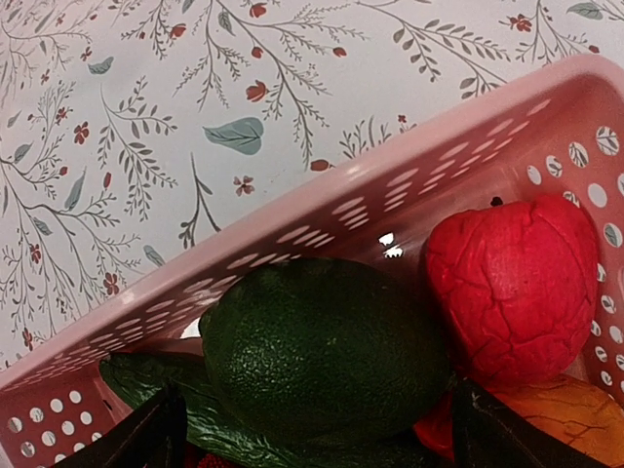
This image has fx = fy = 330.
what is distance of the point at x=171, y=143 to the camera
Use centimeters. No need to be exact. -> about 17 centimeters
Say the depth of the point at x=291, y=275. Use centimeters. No need to be exact. -> about 10 centimeters
I'm checking: the point at x=172, y=88 further than 30 centimeters from the camera? Yes or no? -> no
Range to the point at x=77, y=394 (centimeters)? No need to be exact. -> about 15 centimeters
Estimate the camera's range to the point at x=109, y=14. Use centimeters. No need to be exact. -> about 18 centimeters
Is it more than 7 centimeters from the camera to the point at x=419, y=94? Yes or no? -> yes
Measure the point at x=419, y=94 to the point at x=132, y=163, straight line. Use centimeters. No need to be exact. -> about 16 centimeters
